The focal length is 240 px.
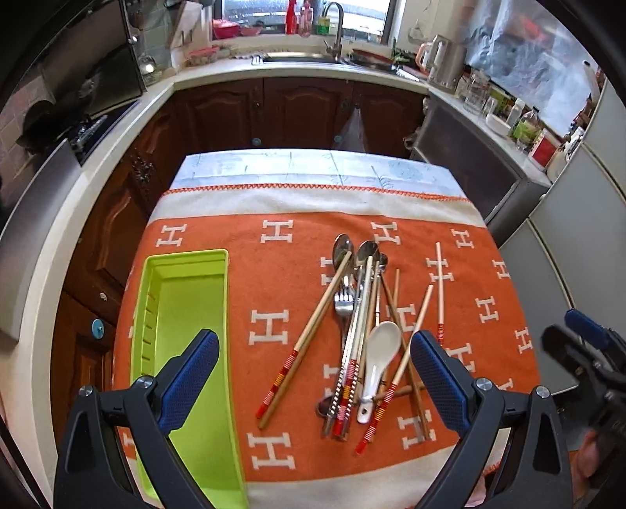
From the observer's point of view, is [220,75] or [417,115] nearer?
[220,75]

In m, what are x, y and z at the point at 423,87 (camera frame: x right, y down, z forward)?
(0.499, -0.796, 0.771)

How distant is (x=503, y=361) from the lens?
10.70 inches

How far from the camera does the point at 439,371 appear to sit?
0.08 m

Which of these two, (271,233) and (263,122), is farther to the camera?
(263,122)

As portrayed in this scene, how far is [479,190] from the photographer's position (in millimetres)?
689

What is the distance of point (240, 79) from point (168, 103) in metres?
0.28

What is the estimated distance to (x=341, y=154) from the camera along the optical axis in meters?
0.51

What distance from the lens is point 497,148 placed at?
0.54 metres

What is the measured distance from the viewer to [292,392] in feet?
0.80

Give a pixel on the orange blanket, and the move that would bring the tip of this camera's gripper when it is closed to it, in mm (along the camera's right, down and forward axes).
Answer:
(282, 274), offset (-39, -22, 192)

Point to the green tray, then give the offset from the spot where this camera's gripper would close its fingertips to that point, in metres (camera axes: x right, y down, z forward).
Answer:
[188, 305], offset (-0.160, 0.018, 0.151)

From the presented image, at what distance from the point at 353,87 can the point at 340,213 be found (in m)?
0.76

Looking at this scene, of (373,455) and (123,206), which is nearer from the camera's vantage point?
(373,455)

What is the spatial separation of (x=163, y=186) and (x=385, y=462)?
0.89 metres

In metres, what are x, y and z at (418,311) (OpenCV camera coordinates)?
(0.150, 0.064, 0.311)

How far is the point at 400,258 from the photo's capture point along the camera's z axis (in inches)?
14.02

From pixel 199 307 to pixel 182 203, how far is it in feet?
0.69

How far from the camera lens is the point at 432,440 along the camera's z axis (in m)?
0.21

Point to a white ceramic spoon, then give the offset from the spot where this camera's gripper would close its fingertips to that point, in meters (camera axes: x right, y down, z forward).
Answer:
(378, 358), offset (0.079, 0.076, 0.132)
